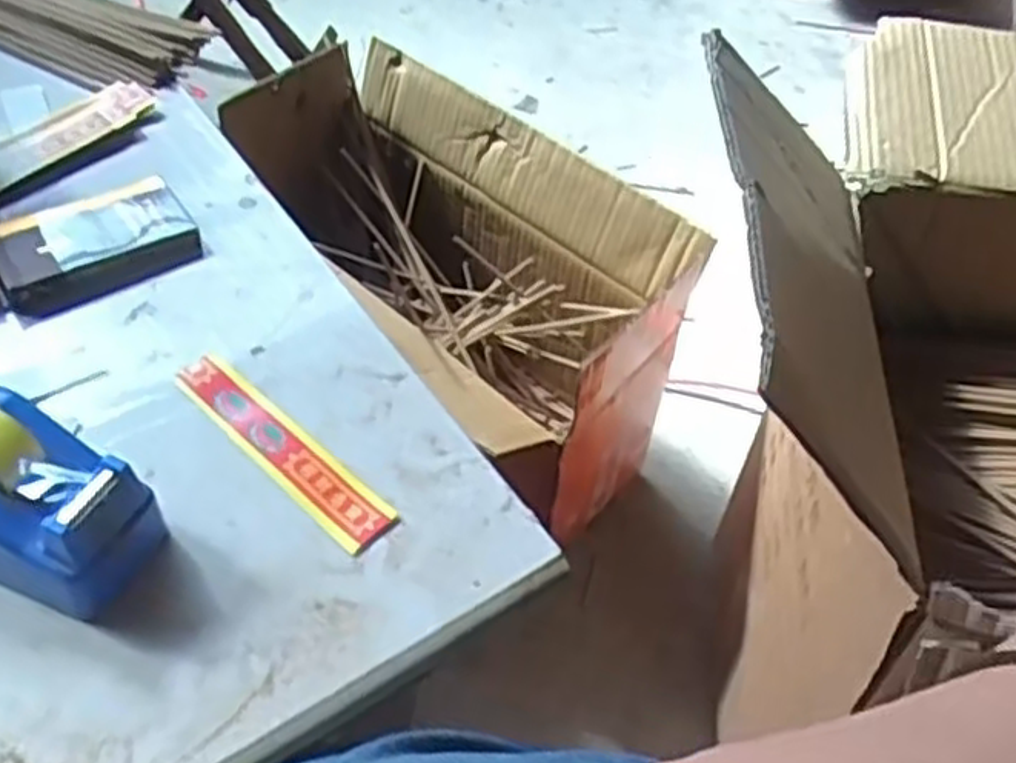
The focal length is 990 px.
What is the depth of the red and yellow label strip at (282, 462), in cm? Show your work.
Edge pixels: (196, 361), (378, 538)
True span ~ 11.9 cm
Span in pixels = sqrt((378 - 196)**2 + (538 - 361)**2) = 254 px
Depth = focal length * true span / span in pixels = 990 * 11.9 / 254 = 46.4 cm
